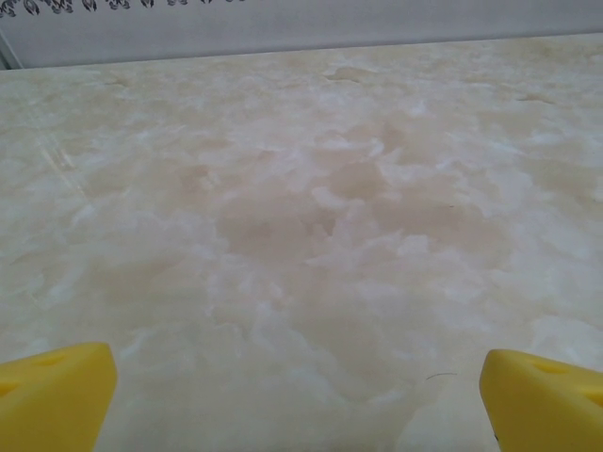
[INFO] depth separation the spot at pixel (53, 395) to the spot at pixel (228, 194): 17 cm
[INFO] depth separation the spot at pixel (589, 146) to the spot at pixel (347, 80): 8 cm
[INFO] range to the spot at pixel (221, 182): 25 cm
